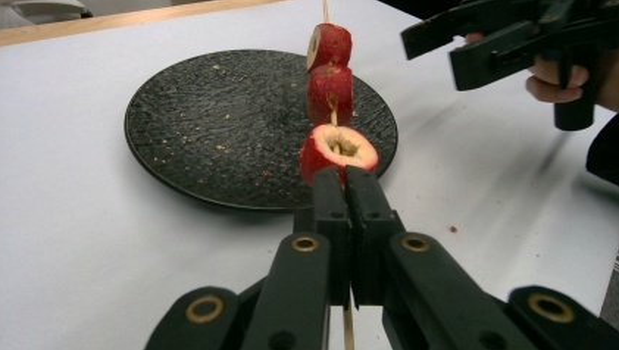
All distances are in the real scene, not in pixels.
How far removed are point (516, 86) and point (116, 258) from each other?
0.457m

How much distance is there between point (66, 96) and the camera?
0.892ft

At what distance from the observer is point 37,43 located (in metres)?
0.324

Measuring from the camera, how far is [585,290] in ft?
0.655

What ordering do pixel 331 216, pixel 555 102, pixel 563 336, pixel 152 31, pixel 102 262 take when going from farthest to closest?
pixel 152 31 > pixel 555 102 > pixel 102 262 > pixel 331 216 > pixel 563 336

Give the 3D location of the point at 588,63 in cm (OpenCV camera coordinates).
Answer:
(18.3, -7.3, 20.8)

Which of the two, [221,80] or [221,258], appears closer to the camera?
[221,258]

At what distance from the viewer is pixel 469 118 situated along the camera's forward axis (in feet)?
1.085

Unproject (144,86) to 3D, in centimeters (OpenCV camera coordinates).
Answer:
(-13.1, -7.1, 25.2)

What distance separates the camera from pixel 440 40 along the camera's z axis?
25.4 centimetres

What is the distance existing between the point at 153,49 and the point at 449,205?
33.6 centimetres

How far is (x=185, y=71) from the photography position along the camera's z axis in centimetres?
28.4

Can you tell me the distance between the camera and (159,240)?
188 millimetres

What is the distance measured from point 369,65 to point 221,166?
252 millimetres

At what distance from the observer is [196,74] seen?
28.6 centimetres

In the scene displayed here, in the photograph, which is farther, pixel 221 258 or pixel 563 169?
pixel 563 169

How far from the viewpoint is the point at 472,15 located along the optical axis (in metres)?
0.235

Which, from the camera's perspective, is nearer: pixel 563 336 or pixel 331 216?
pixel 563 336

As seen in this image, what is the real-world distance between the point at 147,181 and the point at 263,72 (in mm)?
156

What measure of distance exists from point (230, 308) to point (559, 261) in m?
0.243

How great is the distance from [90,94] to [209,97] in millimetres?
106

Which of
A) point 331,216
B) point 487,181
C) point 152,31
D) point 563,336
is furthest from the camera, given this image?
point 152,31

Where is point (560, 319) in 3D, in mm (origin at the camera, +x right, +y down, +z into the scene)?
(41, 24, 52)
